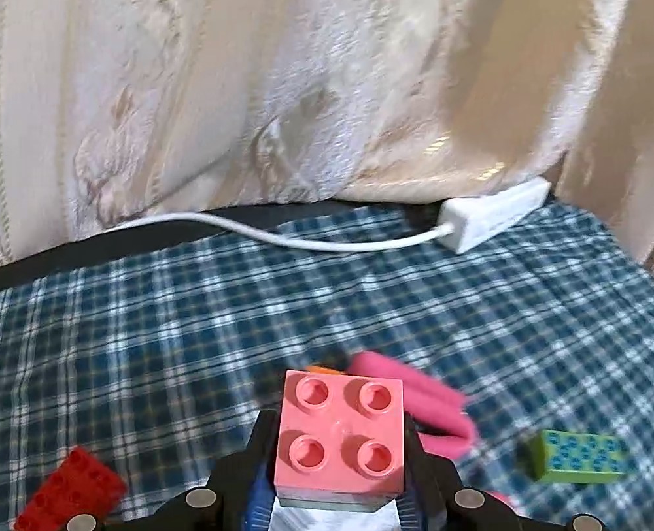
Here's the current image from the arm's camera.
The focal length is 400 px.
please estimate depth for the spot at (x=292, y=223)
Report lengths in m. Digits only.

0.368

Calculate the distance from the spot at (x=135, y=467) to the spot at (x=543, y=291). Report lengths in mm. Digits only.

344

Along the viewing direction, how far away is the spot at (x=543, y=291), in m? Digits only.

0.324

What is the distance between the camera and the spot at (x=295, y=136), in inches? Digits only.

11.9

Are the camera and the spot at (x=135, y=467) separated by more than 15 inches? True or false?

False

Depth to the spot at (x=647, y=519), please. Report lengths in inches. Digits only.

6.1

